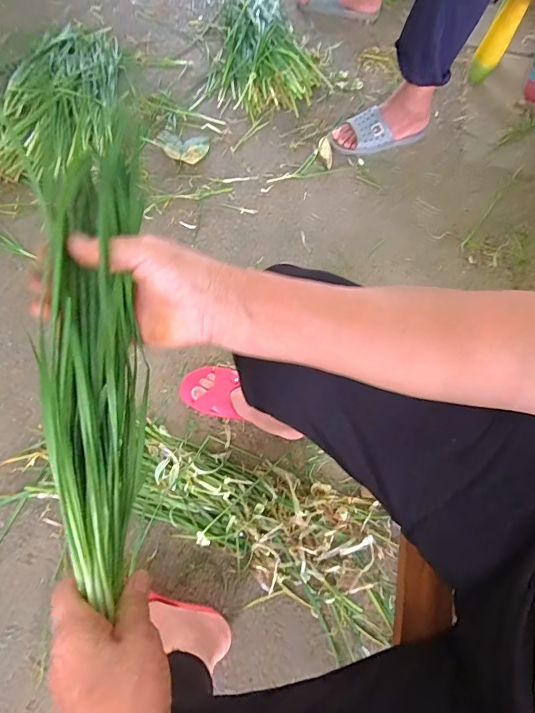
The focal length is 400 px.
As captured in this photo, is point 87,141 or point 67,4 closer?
point 87,141

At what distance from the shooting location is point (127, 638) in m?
0.237

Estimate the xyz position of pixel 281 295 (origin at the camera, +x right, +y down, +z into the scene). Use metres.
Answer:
(0.009, -0.043, 0.277)

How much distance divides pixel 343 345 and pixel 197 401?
1.668 ft

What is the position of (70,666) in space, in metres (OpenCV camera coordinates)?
(-0.106, 0.166, 0.221)

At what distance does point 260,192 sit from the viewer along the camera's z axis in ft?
3.067

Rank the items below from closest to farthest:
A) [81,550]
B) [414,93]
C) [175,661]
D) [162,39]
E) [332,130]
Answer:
[81,550]
[175,661]
[414,93]
[332,130]
[162,39]

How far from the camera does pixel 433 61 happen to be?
0.805 metres

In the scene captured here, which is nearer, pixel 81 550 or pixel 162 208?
pixel 81 550

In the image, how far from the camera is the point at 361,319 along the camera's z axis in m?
0.272

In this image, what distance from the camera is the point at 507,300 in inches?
10.67

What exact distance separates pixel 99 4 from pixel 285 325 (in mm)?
1353

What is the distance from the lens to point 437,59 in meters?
0.801

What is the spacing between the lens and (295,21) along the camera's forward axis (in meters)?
1.065

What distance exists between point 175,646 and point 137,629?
1.015 ft

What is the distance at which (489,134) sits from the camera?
37.38 inches

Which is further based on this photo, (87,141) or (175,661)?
(87,141)

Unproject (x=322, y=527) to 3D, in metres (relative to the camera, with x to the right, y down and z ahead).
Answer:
(0.091, 0.279, 0.669)

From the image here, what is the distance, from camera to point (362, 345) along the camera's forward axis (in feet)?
0.898

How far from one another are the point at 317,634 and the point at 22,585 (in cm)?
46.9

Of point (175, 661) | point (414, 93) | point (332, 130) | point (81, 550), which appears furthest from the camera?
point (332, 130)

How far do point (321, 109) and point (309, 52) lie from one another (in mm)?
168

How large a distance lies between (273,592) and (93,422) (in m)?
0.518
